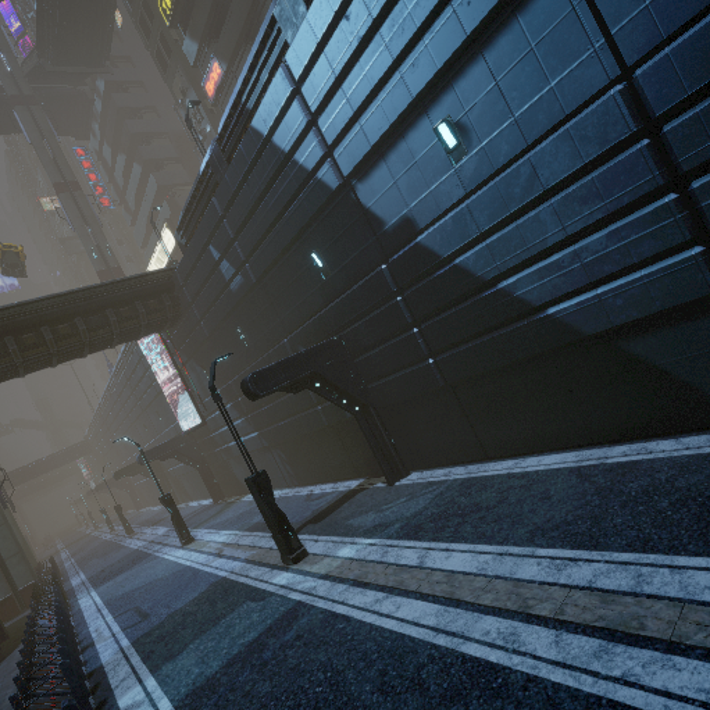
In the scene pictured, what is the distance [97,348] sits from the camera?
20835mm

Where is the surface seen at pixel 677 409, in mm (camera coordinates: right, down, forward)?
(5859, 1021, 8432)

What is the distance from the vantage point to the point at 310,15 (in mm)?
10952

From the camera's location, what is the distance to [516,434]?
11035mm

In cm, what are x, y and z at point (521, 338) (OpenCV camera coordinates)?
(357, -33, 987)

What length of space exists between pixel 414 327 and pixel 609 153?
570 cm

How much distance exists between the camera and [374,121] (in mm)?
10677

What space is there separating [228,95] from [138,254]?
47.5 metres

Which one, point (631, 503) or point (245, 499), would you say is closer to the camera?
point (631, 503)

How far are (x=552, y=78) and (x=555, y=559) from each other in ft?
26.0

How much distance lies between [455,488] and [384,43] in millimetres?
10184

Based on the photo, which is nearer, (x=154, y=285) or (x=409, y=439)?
(x=409, y=439)

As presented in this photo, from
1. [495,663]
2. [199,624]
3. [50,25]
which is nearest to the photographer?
[495,663]

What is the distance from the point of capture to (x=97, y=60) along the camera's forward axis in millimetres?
39531

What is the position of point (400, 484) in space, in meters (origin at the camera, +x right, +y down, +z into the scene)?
(1.36, 3.97, 13.46)

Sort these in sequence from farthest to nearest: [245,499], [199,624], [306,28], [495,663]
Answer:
[245,499] → [306,28] → [199,624] → [495,663]

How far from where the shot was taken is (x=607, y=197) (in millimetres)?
7951

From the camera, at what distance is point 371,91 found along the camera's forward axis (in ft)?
34.4

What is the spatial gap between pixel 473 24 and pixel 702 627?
9668 millimetres

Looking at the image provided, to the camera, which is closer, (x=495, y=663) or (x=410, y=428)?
(x=495, y=663)

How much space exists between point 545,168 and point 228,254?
40.0 ft

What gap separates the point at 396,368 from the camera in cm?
1294

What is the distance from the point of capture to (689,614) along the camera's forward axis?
462 cm
